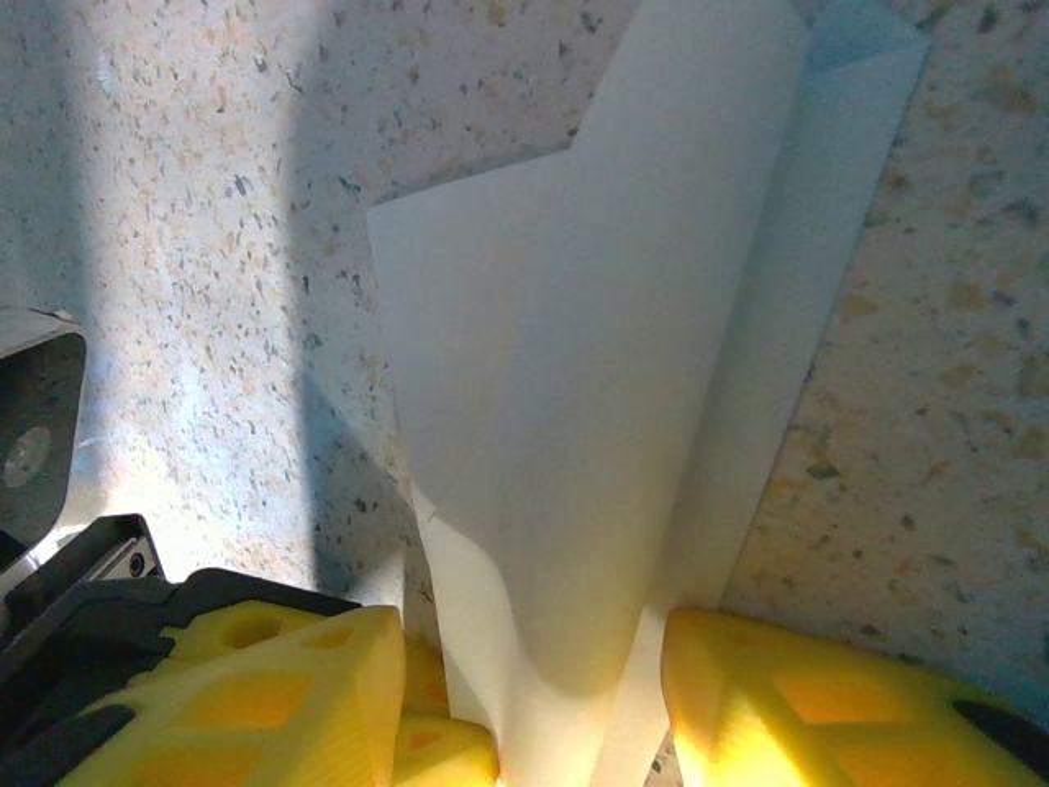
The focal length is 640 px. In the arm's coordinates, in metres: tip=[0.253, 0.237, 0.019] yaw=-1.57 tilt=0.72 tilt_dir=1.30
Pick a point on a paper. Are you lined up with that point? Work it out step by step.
Paper: at (563, 295)
Spot straight below the gripper: (560, 619)
Gap right in the image ~ -0.001 m
Gap up in the image ~ 0.049 m
Image right, in the arm's axes = (cos(yaw), sin(yaw)) = (cos(-1.57), sin(-1.57)) = (0.001, -1.000)
Image up, in the arm's axes = (-sin(yaw), cos(yaw)) = (1.000, 0.001)
Move = gap right * image right + gap up * image up = -0.001 * (0.001, -1.000) + 0.049 * (1.000, 0.001) = (0.049, 0.001) m
Target = tip + move = (0.253, 0.237) + (0.049, 0.001) = (0.302, 0.238) m
Length of the move = sqrt(0.049**2 + 0.001**2) = 0.049 m
Lined up (within 0.02 m)? 0.049 >= 0.02, so no
